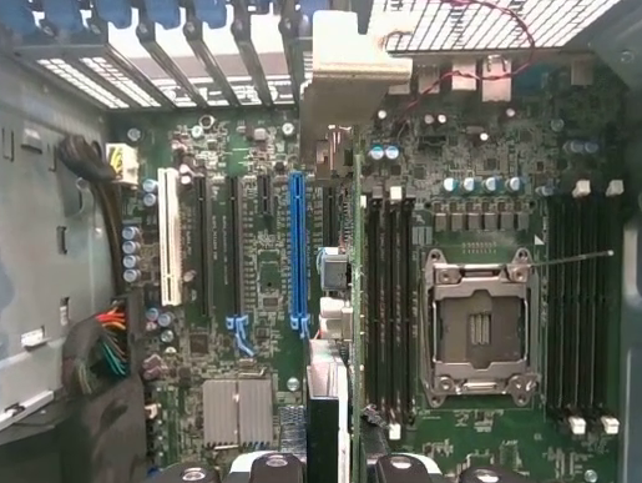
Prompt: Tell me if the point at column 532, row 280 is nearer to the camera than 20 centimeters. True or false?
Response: false

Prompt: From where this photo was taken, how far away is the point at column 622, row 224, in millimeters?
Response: Estimated at 315 millimeters.

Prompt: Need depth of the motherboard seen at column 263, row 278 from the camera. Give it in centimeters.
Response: Roughly 31.7 centimeters.

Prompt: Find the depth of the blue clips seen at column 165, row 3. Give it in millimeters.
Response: 197 millimeters or so.

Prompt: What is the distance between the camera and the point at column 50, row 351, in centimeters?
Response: 24.2 centimeters from the camera.

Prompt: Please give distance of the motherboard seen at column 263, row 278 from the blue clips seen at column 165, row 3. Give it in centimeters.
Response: Around 17.1 centimeters, point to point.

